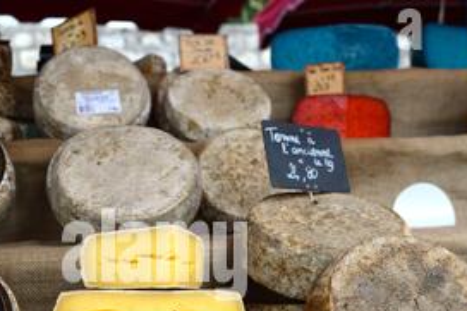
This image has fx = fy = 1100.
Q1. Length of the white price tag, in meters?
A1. 0.05 metres.

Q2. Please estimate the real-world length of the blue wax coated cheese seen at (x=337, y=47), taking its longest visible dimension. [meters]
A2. 0.20 metres.

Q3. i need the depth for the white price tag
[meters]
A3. 1.33 metres.

